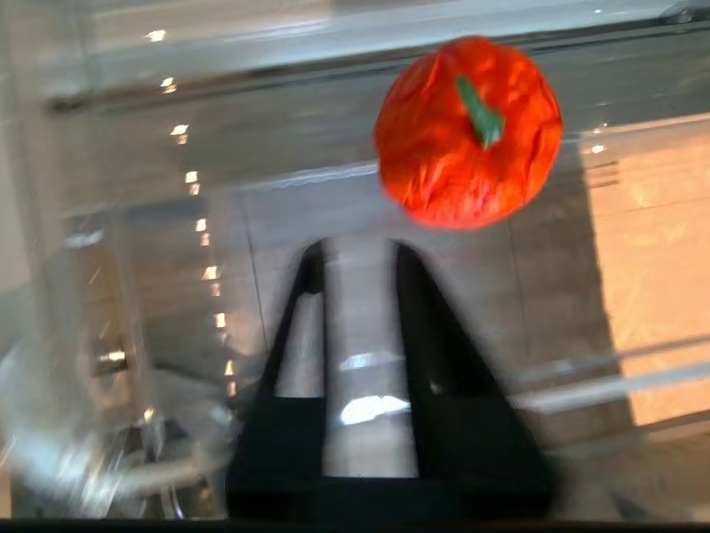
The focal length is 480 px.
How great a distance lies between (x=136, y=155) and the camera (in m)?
0.271

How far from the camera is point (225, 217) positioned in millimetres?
281

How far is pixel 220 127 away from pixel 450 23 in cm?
14.8

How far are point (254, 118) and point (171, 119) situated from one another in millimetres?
49

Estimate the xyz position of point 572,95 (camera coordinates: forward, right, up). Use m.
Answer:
(0.309, 0.136, 0.108)

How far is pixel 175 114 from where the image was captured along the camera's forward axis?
0.276 meters

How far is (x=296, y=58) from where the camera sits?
278 millimetres

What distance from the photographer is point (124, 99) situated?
26.8 centimetres

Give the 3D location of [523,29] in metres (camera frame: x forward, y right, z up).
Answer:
(0.301, 0.103, 0.147)

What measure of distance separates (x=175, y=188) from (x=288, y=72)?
97 mm

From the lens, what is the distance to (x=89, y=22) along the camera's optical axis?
0.226 metres

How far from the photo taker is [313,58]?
281mm

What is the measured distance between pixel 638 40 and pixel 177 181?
30.4 cm

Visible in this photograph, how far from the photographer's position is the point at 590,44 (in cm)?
31.1

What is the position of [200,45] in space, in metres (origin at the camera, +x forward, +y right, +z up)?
(0.252, -0.084, 0.120)

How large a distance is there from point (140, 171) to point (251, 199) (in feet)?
0.218

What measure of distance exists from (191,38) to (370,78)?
0.106m

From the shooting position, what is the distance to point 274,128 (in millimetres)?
286
